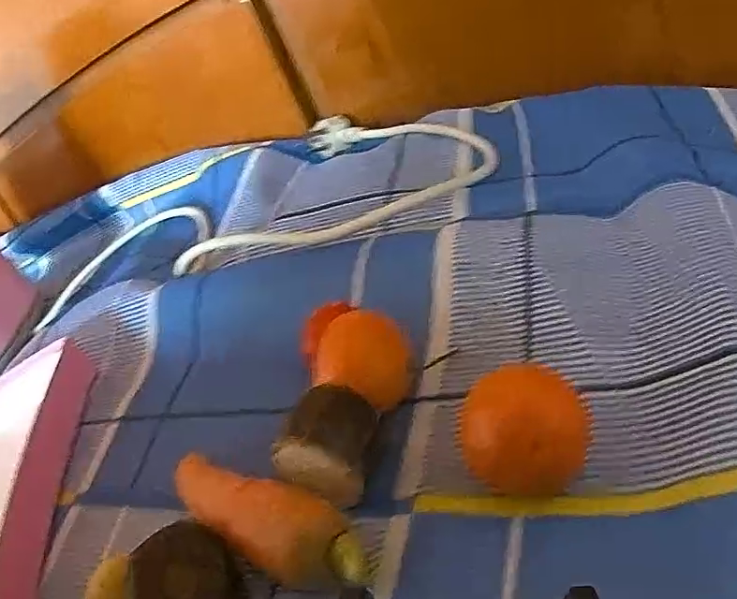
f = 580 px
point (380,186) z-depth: 33.7 cm.
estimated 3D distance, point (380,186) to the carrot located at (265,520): 22.3 cm.
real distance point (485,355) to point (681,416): 7.8 cm.
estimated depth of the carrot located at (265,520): 16.0 cm.
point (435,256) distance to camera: 25.7 cm.
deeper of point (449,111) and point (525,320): Point (449,111).
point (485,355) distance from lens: 21.3 cm.
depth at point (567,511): 15.0 cm.
